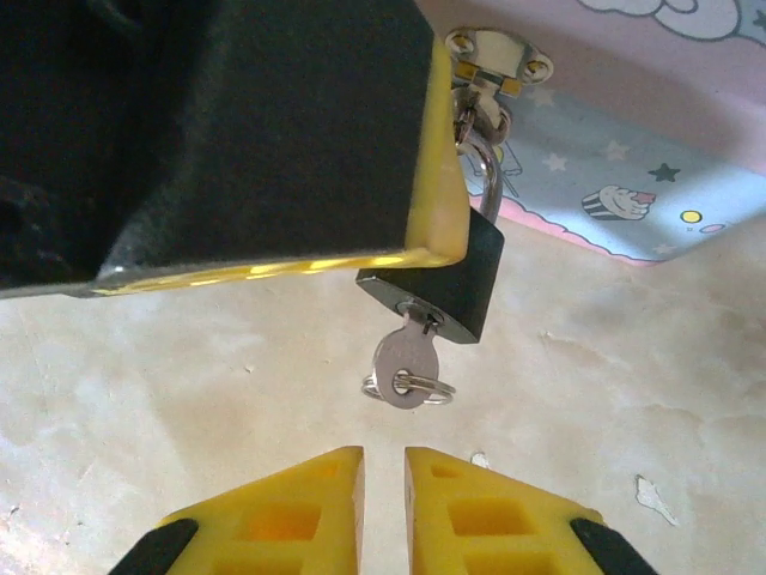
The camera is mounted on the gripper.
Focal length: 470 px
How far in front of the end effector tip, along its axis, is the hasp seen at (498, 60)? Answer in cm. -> 3.7 centimetres.
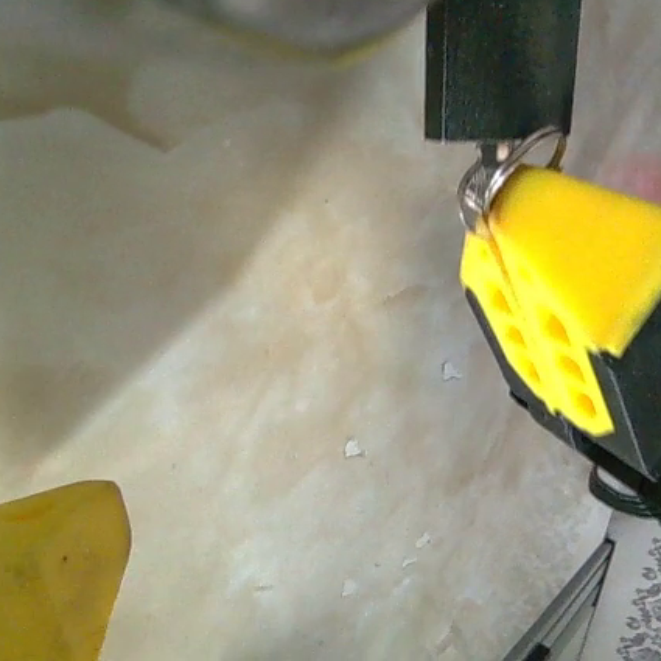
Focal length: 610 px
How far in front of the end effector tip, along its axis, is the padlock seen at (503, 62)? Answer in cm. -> 5.0 centimetres.
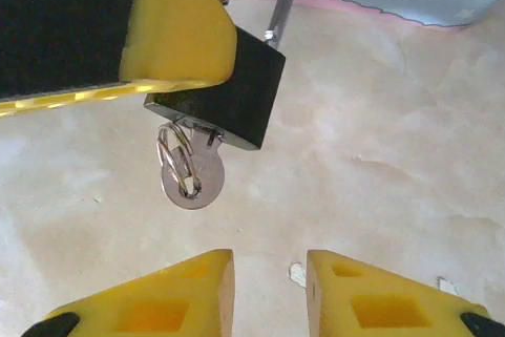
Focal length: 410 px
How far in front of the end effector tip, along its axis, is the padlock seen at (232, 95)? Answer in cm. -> 2.6 centimetres.
